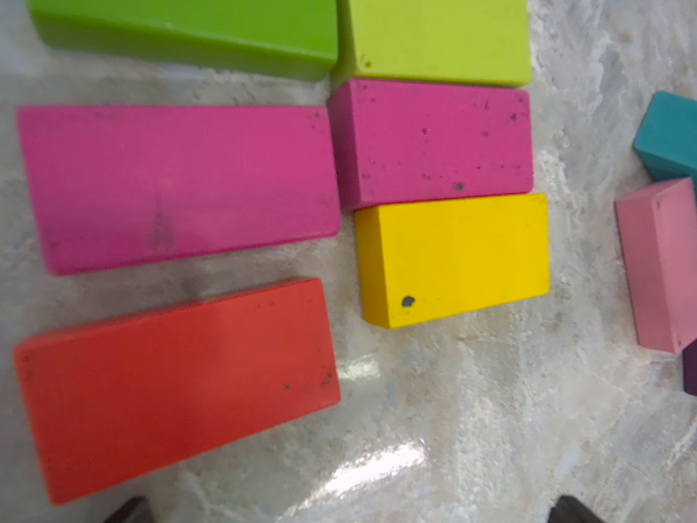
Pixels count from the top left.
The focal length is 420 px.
> Figure out whether the point at (447, 78) or the point at (131, 322) is nearer the camera. Format: JSON
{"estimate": "point at (131, 322)"}
> How distant is the point at (501, 150) from the point at (407, 73) (meters)? Format: JSON
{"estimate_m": 0.036}
> Compute the norm of the vector from the point at (612, 55) to the point at (82, 75). Measure in meters. Format: JSON
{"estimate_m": 0.182}
> Say the depth of the point at (326, 181). Measure in meters. Format: JSON
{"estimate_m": 0.099}
> Taking depth into account, what's the distance between the point at (131, 322) and the point at (447, 78) (meters)? Format: JSON
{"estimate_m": 0.096}
> Okay, the point at (407, 73) versus the point at (612, 55): which one's closer to the camera? Format: JSON
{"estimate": "point at (407, 73)"}
> The point at (82, 75): less than 0.18 m from camera? Format: JSON
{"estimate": true}
> what depth is the point at (501, 150) at
Measure in meters. Format: JSON
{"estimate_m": 0.122}
